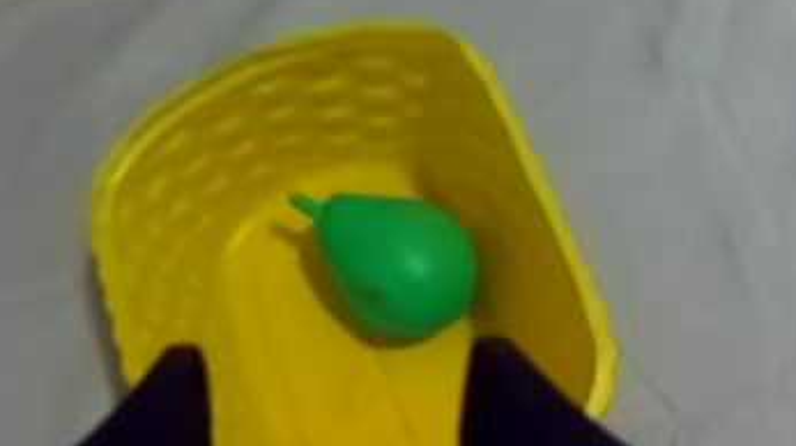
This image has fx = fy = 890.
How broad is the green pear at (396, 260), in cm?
7.6 cm
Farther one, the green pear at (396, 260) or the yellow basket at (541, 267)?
The green pear
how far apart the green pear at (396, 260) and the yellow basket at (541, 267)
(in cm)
8.2 cm
